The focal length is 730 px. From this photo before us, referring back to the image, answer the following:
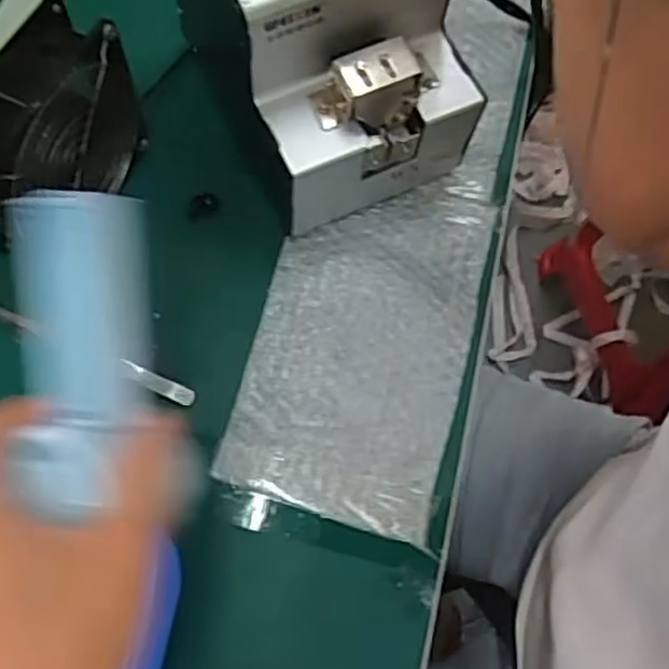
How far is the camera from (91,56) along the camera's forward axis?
0.39 meters

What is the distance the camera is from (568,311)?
1.25m

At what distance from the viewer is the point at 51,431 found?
0.28 meters

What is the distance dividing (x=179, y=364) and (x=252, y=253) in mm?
89

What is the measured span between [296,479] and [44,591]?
19.4cm

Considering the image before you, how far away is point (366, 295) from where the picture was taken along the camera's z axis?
17.81 inches

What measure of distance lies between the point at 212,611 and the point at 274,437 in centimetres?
9.7

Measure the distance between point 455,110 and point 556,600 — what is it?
11.02 inches

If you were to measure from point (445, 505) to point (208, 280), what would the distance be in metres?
0.20

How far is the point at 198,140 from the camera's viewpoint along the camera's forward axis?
0.49 m

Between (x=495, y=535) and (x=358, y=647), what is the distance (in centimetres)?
22.3

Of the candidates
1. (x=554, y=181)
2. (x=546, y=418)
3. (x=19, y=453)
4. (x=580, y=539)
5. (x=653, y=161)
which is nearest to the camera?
(x=19, y=453)

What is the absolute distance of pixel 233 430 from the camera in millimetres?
423

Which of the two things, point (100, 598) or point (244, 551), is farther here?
point (244, 551)

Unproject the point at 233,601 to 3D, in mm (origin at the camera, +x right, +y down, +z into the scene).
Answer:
(-55, 141, 393)

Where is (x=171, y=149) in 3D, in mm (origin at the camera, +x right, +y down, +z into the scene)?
(-111, -126, 484)

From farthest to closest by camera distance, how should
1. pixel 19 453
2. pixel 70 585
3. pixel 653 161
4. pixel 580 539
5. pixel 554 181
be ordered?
pixel 554 181, pixel 580 539, pixel 653 161, pixel 19 453, pixel 70 585

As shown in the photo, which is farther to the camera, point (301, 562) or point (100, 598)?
point (301, 562)

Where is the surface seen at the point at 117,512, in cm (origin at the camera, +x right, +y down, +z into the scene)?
(-8.0, 6.4, 26.5)

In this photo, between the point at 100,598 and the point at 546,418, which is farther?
the point at 546,418

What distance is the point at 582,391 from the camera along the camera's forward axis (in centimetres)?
117.5

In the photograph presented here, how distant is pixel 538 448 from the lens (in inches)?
23.19

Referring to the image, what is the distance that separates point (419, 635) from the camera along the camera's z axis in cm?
39.3
